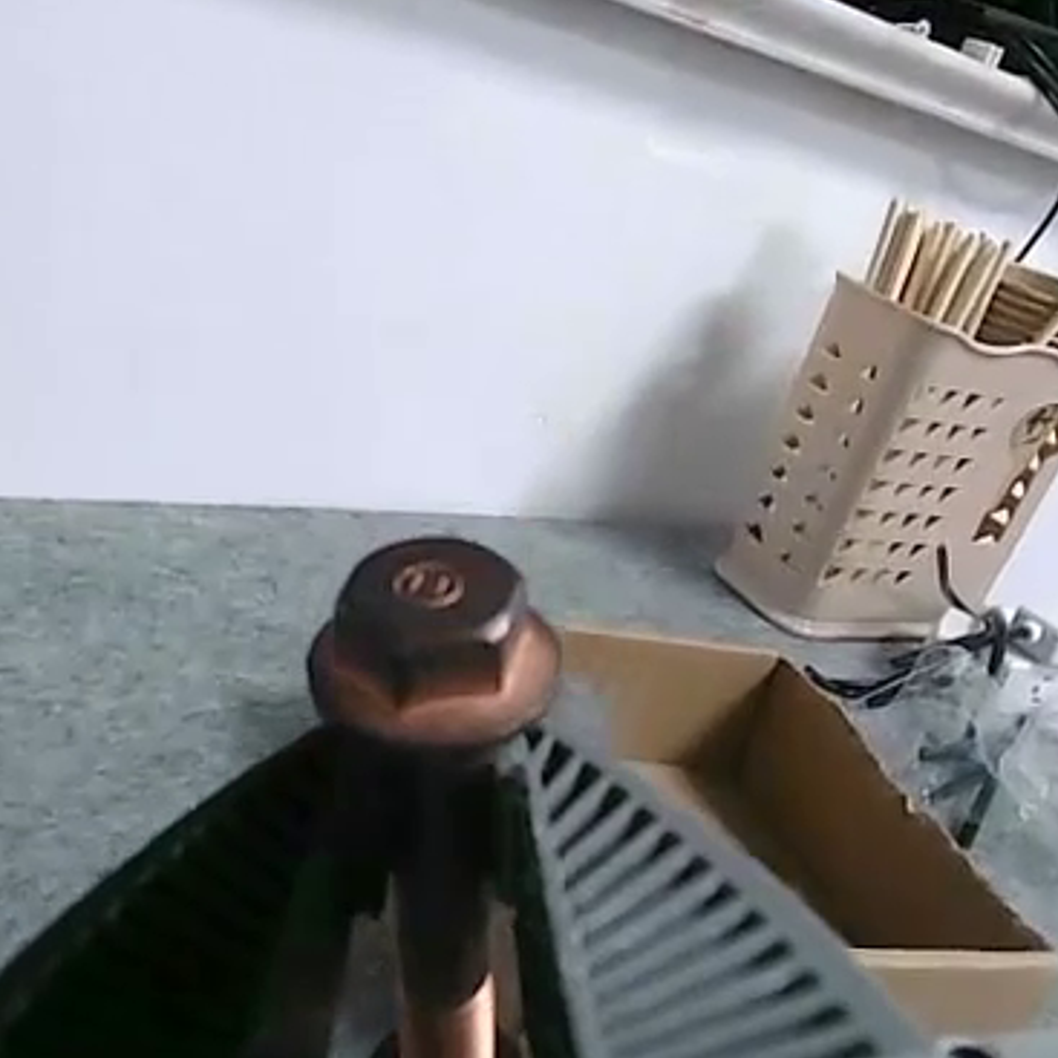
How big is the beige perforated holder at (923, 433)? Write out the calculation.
Real size ≈ 15.6 cm
Edges: (846, 635), (971, 337)
Apparent size = √((971 − 846)² + (635 − 337)²) = 323 px
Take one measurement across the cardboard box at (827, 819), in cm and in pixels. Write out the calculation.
Real size ≈ 16.0 cm
Edges: (618, 634), (1039, 1007)
Apparent size = √((1039 − 618)² + (1007 − 634)²) = 562 px
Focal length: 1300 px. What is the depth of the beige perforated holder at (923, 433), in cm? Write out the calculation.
Distance = focal length × real size ÷ apparent size = 1300 × 15.6 ÷ 323 = 62.8 cm
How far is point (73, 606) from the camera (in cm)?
42.7
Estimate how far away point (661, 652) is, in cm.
43.1
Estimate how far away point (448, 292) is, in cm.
55.3
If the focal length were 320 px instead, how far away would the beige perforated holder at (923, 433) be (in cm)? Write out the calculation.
Distance = focal length × real size ÷ apparent size = 320 × 15.6 ÷ 323 = 15.5 cm
